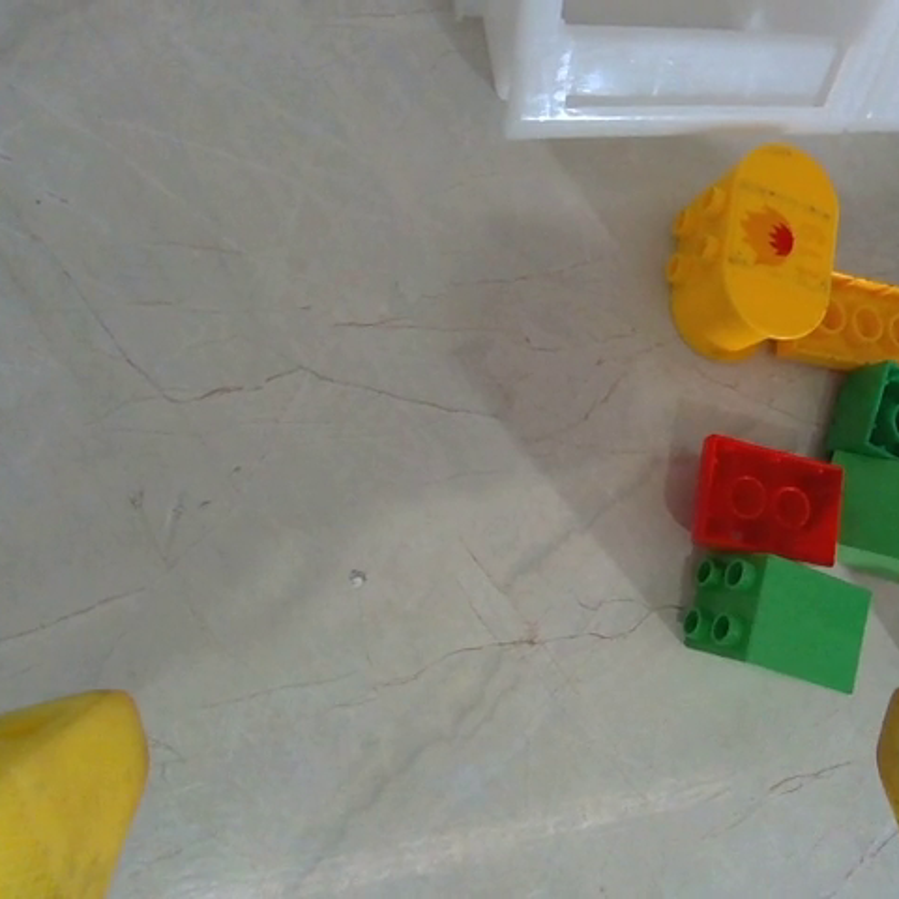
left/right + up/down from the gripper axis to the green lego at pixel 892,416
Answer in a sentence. The sideways and vertical offset from the gripper's axis to the green lego at pixel 892,416 is 0.127 meters right and 0.022 meters down.
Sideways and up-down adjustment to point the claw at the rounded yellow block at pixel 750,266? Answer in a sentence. Before approaching the rounded yellow block at pixel 750,266, the arm must first move 0.073 meters right and 0.026 meters up.
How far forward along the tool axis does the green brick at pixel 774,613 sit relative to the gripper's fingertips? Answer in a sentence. The fingertips would come level with the green brick at pixel 774,613 after a forward move of 0.098 meters.
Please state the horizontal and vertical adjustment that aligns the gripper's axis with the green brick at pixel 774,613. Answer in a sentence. The sideways and vertical offset from the gripper's axis to the green brick at pixel 774,613 is 0.076 meters right and 0.059 meters down.
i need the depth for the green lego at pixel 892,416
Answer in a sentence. The depth of the green lego at pixel 892,416 is 0.240 meters.
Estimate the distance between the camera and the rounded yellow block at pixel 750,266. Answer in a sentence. From the lens, the rounded yellow block at pixel 750,266 is about 0.218 meters away.
